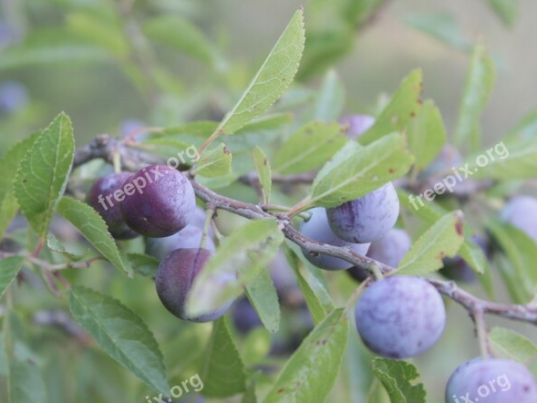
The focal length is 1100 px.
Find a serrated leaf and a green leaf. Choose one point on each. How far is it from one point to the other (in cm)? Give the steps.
Serrated leaf: pixel (300, 386), depth ≈ 16.5 cm
Green leaf: pixel (269, 77), depth ≈ 17.4 cm
Difference across the image ≈ 4.7 cm
Depth difference = 17.4 - 16.5 = 0.9 cm
Total distance = √(difference across the image² + depth difference²) = √(4.7² + 0.9²) = 4.8 cm
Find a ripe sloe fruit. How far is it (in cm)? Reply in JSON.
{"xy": [400, 316], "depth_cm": 16.1}
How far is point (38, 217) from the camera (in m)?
0.184
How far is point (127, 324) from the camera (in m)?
0.184
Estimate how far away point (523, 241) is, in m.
0.233
